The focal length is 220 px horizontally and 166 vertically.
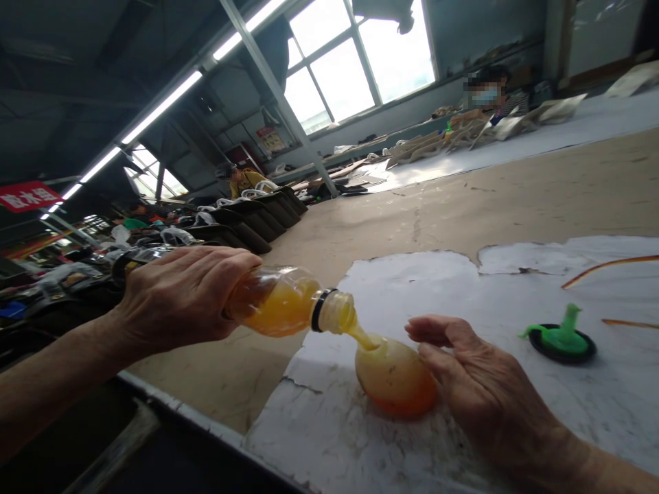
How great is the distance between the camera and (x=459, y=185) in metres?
0.649

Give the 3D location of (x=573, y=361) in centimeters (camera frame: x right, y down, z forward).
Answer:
(20.1, 12.6, 18.3)

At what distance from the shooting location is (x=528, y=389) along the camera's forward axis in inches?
5.48

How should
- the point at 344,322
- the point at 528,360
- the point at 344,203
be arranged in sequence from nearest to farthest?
1. the point at 344,322
2. the point at 528,360
3. the point at 344,203

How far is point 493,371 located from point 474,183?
0.657 m

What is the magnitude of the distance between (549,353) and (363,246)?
371 millimetres

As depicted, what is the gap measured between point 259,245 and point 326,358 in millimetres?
524

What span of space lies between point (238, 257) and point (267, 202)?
69.5cm

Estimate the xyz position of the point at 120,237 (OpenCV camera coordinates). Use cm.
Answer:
(-240.0, -14.3, 250.7)

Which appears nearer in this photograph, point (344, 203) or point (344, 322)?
point (344, 322)

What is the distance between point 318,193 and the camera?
109.0 cm

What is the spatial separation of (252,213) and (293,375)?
647 millimetres

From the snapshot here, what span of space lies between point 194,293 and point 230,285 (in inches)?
0.85

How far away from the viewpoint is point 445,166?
3.087 ft

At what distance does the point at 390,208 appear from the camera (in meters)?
0.664

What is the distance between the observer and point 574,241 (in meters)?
0.308

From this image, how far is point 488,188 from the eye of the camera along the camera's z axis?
22.08 inches

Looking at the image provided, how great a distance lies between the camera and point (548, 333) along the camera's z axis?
0.195m

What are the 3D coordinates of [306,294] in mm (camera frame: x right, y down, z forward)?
(-16, 45, 156)

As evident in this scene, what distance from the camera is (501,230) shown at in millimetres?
384

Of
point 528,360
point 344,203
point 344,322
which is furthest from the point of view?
point 344,203

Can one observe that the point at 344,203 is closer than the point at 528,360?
No
